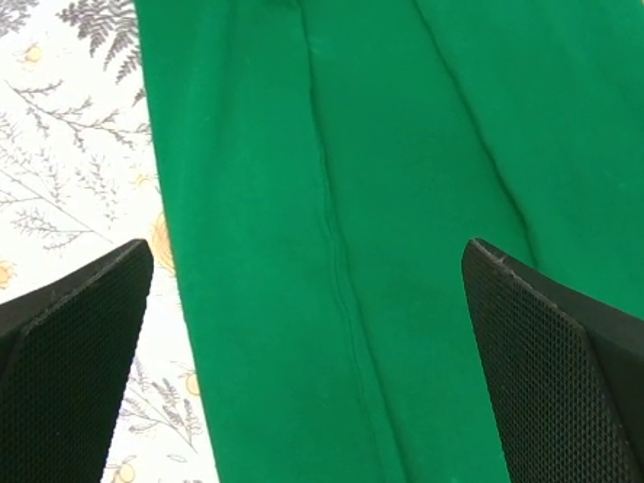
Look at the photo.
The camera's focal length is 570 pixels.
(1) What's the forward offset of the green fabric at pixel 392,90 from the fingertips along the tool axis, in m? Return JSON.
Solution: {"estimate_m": 0.144}
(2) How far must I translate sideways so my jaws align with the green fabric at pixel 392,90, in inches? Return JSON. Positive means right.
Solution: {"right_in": 1.7}
